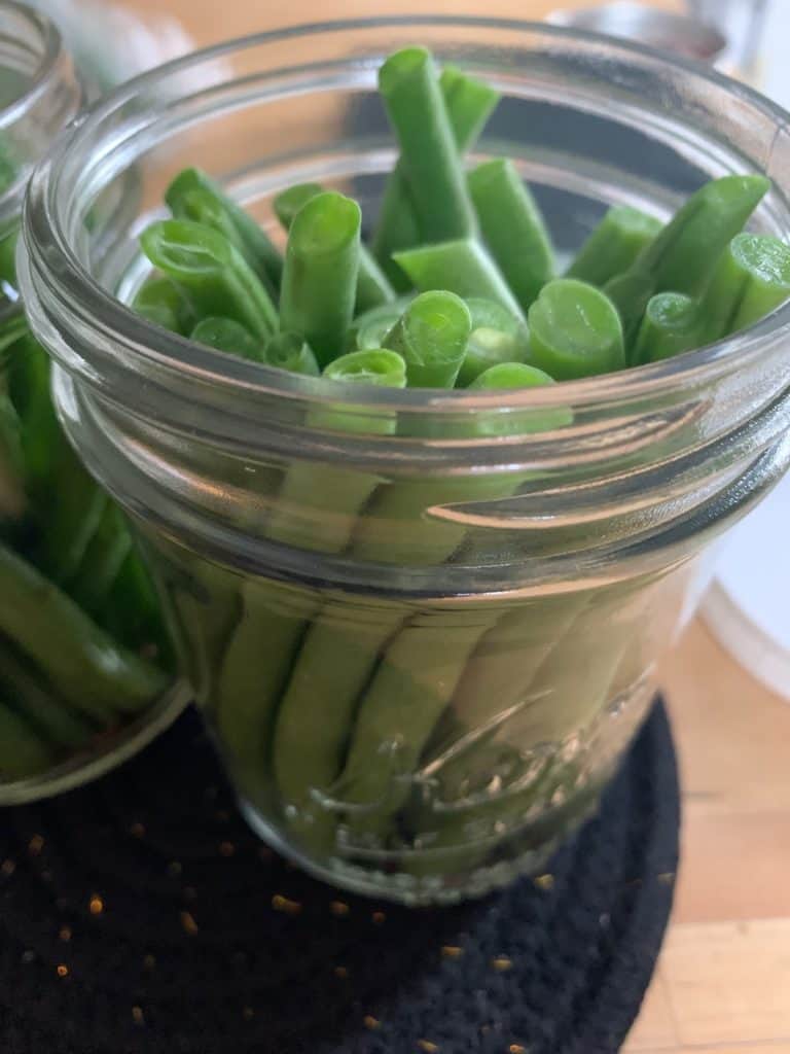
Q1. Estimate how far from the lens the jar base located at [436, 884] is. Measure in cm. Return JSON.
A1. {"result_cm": 26.2}

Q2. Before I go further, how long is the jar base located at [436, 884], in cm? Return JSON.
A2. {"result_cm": 5.7}

